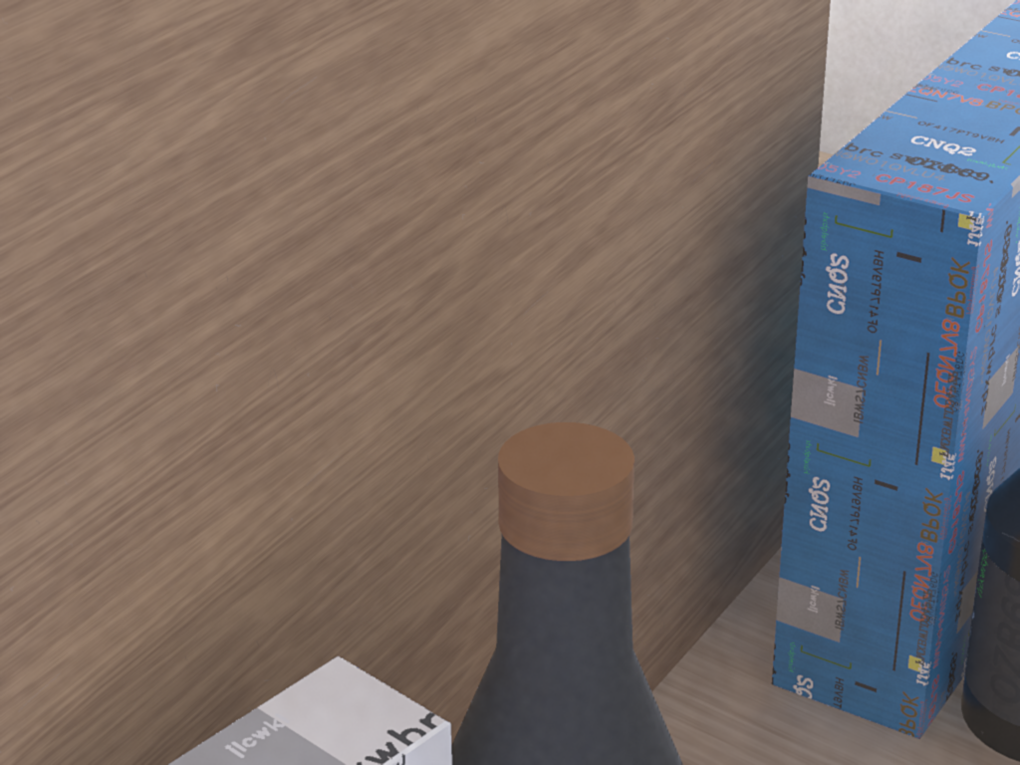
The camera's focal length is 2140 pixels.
> Which is closer to the camera if you compare the point at 229,706 and the point at 893,508?
The point at 229,706.
> If I'm looking through this camera, how far away is the point at 1014,48? Answer in mm. No need to be exact.
~750 mm.
> What's the distance from my viewpoint to the point at 774,517? Answer in mm. No need to be exact.
~824 mm.
> I'd like to know which is nearer the camera: the point at 856,126 or the point at 1016,593.
The point at 1016,593.
> Looking at this photo, what's the depth of the point at 788,248? Answer in mm. No need to be exact.
~760 mm.
